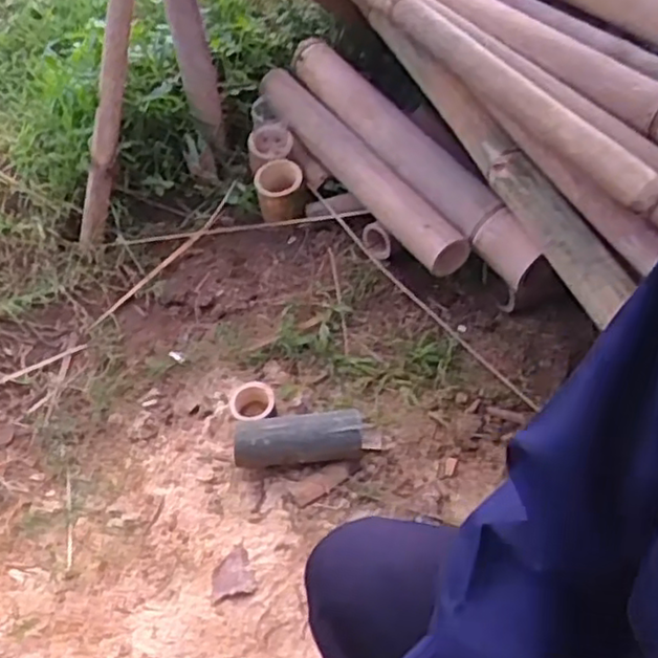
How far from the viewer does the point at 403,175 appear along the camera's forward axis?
42.65 inches

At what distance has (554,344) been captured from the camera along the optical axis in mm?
1019

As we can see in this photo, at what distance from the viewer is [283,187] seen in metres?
1.15

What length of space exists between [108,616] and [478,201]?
716mm

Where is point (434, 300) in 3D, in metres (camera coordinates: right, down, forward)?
(0.161, -0.045, 1.086)

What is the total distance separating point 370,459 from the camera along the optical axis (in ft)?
3.05

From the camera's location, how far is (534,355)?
3.327 ft

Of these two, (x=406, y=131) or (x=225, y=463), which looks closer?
(x=225, y=463)

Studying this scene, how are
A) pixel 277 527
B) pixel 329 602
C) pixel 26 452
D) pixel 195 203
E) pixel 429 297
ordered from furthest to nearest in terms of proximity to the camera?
pixel 195 203, pixel 429 297, pixel 26 452, pixel 277 527, pixel 329 602

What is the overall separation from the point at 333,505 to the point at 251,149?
2.038 ft

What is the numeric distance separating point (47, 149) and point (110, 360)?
1.324ft

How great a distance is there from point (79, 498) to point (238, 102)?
70.7 centimetres

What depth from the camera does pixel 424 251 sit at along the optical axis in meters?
1.00

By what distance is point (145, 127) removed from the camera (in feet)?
4.05

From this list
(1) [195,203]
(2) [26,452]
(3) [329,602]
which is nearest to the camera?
(3) [329,602]

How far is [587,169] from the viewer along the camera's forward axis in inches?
31.82

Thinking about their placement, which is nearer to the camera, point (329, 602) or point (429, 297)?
point (329, 602)

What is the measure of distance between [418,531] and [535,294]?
0.53 meters

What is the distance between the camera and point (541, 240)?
92.0 centimetres

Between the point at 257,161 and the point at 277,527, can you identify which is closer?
the point at 277,527

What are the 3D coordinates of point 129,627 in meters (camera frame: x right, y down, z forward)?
(-0.228, 0.340, 0.804)

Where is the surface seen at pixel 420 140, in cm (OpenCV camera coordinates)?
(14.1, -29.1, 108.7)

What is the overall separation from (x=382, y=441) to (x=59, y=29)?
109.5cm
